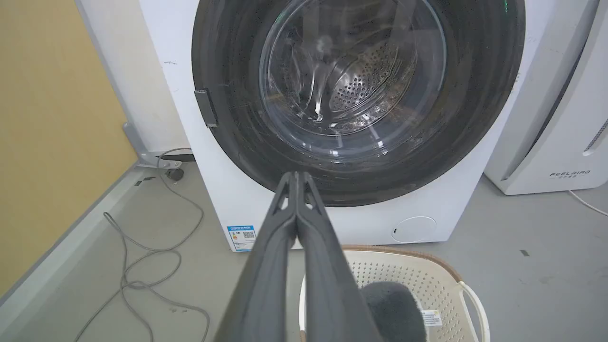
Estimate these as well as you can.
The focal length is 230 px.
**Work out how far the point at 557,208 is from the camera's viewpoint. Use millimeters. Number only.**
720

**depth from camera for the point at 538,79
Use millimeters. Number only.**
607

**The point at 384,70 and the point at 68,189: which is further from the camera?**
point at 68,189

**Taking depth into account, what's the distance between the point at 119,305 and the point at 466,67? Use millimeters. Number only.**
931

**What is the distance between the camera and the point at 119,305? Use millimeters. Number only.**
587

